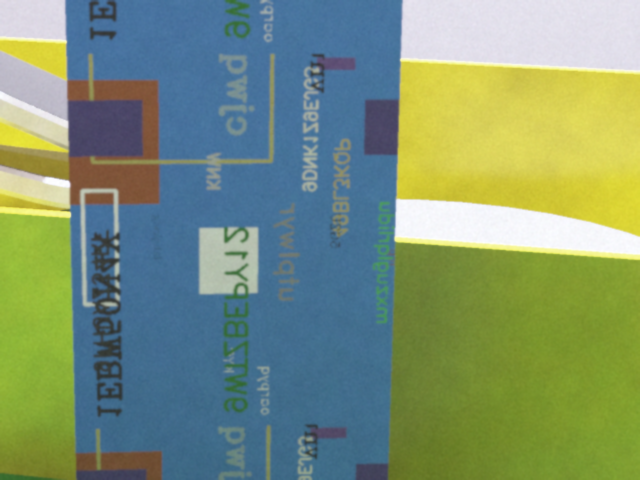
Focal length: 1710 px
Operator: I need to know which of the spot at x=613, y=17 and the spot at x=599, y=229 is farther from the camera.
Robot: the spot at x=613, y=17
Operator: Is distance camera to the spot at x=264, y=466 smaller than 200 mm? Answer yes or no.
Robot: no
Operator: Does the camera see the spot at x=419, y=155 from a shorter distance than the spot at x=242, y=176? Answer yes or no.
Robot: no
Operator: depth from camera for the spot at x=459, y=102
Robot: 680 mm
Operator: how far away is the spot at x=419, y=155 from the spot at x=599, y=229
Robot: 90 mm
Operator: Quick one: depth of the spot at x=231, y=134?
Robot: 320 mm
